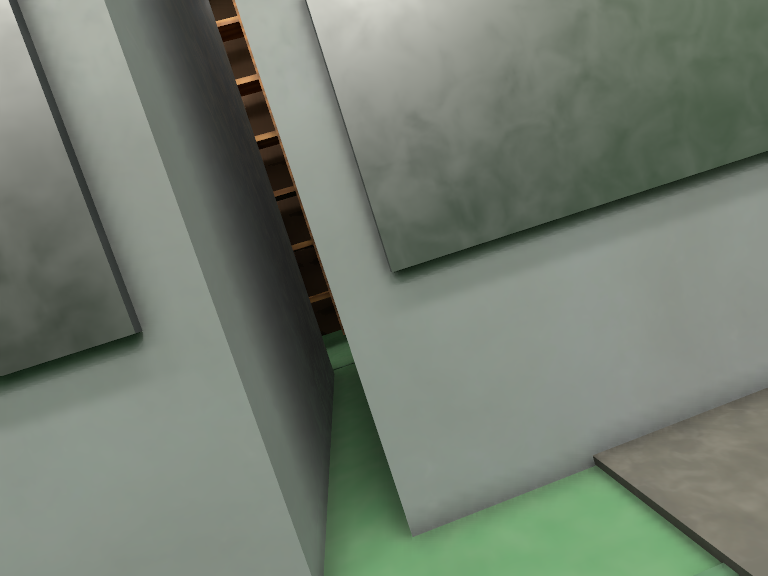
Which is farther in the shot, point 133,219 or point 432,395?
point 432,395

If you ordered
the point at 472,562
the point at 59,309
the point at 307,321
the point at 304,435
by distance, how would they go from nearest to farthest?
the point at 59,309 < the point at 472,562 < the point at 304,435 < the point at 307,321

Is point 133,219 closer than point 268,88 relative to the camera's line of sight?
Yes

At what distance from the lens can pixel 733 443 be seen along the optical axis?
486 mm

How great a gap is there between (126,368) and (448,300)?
1.257 feet

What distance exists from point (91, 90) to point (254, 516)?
0.497 meters

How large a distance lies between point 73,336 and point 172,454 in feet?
0.536

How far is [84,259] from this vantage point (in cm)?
39.7

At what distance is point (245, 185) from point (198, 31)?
40.1 cm

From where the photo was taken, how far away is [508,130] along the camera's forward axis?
0.490 meters

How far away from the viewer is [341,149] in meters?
0.483

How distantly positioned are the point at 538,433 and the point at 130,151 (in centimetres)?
60.7

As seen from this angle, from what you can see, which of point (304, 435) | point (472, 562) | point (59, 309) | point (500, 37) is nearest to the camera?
point (59, 309)

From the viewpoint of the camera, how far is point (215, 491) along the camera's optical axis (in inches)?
17.31

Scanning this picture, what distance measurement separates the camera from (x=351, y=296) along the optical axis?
49.5 centimetres

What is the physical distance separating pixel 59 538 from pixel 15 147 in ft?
1.366

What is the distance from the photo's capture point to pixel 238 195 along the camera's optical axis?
2.483 feet

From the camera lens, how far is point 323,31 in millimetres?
459

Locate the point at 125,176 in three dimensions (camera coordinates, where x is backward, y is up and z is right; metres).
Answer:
(-0.411, 0.119, -0.275)

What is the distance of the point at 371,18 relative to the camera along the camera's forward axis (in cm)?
46.4

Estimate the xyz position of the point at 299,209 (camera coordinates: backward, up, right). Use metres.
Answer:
(-2.038, 0.414, -0.446)

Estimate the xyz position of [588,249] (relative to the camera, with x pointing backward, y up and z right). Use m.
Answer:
(-0.527, 0.053, 0.279)

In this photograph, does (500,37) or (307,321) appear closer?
(500,37)
